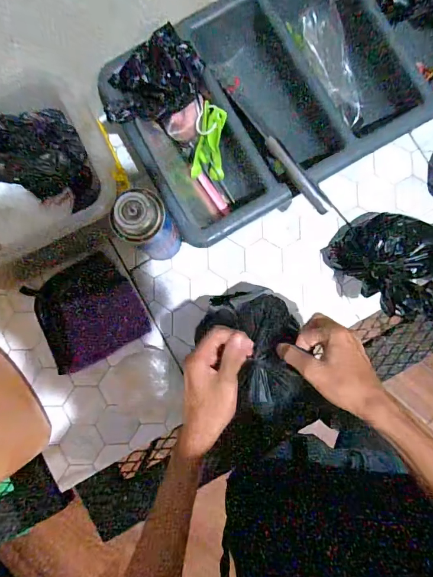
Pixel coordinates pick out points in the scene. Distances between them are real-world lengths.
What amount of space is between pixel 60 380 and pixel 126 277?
7.48 inches

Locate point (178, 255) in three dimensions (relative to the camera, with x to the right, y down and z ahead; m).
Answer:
(-0.061, -0.054, 0.623)

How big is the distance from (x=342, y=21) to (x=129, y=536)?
2.760ft

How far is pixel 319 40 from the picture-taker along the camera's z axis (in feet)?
1.88

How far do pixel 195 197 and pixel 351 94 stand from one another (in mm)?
282

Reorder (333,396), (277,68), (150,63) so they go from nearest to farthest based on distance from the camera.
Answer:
1. (333,396)
2. (150,63)
3. (277,68)

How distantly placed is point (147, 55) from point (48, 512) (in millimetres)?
688

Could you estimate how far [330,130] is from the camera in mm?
534

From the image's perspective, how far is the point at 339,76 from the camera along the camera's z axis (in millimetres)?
579

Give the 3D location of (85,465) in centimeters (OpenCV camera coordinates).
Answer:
(-20.1, 27.2, 58.8)

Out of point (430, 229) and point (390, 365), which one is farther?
point (390, 365)

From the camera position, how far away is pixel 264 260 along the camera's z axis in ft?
2.01

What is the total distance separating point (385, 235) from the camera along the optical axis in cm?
54.4

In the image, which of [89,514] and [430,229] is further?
[89,514]

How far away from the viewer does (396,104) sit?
1.802ft

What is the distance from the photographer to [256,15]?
1.792 feet

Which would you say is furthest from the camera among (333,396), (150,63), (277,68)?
(277,68)

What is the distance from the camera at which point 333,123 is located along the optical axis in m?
0.53

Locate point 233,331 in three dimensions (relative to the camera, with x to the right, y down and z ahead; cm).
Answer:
(1.9, 4.8, 42.7)

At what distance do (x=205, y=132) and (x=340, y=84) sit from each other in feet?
0.74

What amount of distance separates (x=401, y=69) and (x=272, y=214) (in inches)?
10.32

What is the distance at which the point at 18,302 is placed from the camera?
602 millimetres

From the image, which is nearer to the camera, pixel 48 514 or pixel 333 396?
pixel 333 396
